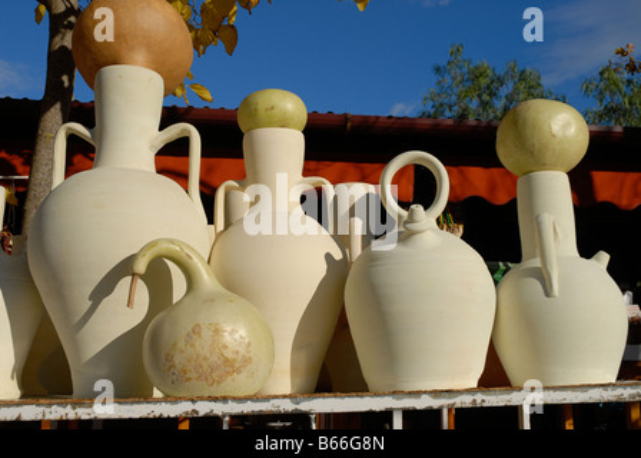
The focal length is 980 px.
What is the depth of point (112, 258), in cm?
127.9
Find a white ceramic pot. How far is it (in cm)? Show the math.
Position in the image: (115, 232)
Endpoints: (92, 395), (135, 66)
Span in pixels = sqrt((135 - 92)^2 + (395 - 66)^2) = 332 px
Actual span: about 44.0 cm
Distance = focal length * actual span / span in pixels = 980 * 44.0 / 332 = 129.9 cm
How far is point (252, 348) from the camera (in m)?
1.235
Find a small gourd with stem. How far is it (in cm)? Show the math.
Position in the image: (202, 332)
Endpoints: (149, 242), (241, 394)
Span in pixels = sqrt((241 - 149)^2 + (394 - 242)^2) = 178 px
Actual span: about 22.1 cm
Distance = focal length * actual span / span in pixels = 980 * 22.1 / 178 = 121.7 cm
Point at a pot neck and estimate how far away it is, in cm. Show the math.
Position in the image: (128, 116)
Endpoints: (123, 166), (130, 66)
Span in pixels = sqrt((130 - 123)^2 + (166 - 66)^2) = 100 px
Actual span: about 14.6 cm
Distance = focal length * actual span / span in pixels = 980 * 14.6 / 100 = 143.1 cm
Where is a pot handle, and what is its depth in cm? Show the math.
Position in the image: (192, 158)
Endpoints: (173, 125), (206, 219)
Span in pixels = sqrt((206 - 173)^2 + (219 - 125)^2) = 100 px
Actual span: about 14.6 cm
Distance = focal length * actual span / span in pixels = 980 * 14.6 / 100 = 143.1 cm
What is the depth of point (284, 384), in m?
1.364
